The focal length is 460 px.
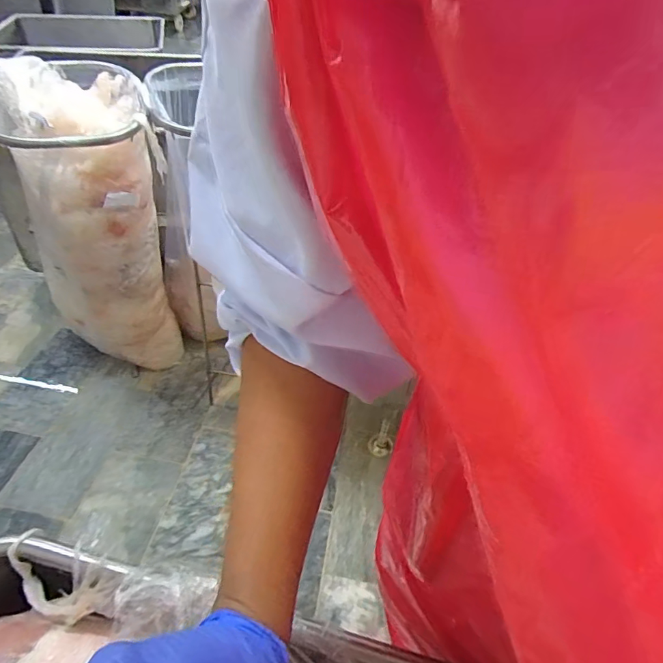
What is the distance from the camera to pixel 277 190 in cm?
22.1

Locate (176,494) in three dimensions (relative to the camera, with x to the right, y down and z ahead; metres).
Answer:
(-0.400, 0.412, 1.215)

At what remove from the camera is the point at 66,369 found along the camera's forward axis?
1440 mm

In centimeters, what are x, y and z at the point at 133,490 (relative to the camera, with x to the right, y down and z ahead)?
(-50.0, 39.6, 119.2)

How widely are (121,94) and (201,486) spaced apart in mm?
974

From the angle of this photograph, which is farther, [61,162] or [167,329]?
[167,329]

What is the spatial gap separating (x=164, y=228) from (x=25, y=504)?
2.591 feet

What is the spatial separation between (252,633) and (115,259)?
0.984m

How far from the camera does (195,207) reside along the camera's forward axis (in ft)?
0.920

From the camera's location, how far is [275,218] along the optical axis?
0.231 m

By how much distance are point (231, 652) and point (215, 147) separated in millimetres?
246

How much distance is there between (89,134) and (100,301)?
1.403 ft

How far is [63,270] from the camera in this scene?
110.9cm

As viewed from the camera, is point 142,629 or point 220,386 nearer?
point 142,629

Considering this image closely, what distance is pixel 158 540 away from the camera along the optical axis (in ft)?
3.661

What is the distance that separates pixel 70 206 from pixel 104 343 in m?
0.407

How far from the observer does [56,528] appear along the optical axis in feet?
3.668

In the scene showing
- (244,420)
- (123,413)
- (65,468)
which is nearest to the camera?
(244,420)

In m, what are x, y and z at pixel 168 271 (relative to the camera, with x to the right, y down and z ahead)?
(-0.506, -0.189, 1.417)

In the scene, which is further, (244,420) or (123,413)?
(123,413)

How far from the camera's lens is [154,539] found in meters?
1.115

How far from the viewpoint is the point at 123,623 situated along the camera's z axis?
0.409 m

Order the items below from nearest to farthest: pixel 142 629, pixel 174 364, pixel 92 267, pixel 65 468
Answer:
pixel 142 629, pixel 92 267, pixel 65 468, pixel 174 364
